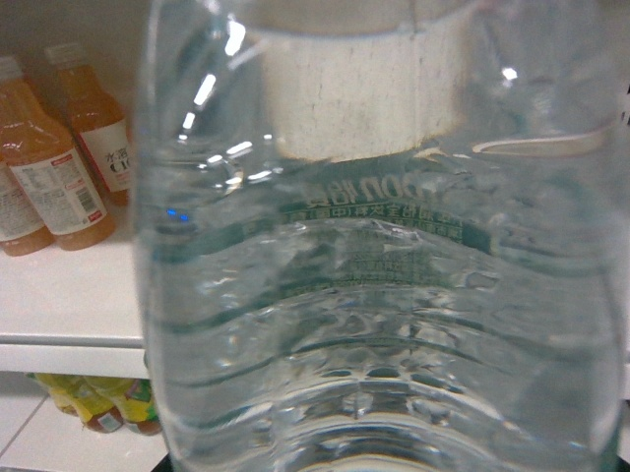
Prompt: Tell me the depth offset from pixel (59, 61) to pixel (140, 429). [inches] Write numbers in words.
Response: four inches

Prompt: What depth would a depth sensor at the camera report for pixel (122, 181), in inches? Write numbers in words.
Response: twenty inches

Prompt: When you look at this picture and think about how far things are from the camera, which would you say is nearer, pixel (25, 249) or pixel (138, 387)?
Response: pixel (25, 249)

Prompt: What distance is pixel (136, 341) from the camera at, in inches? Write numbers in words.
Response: twelve inches

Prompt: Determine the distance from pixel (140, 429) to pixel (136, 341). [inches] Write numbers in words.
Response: thirteen inches

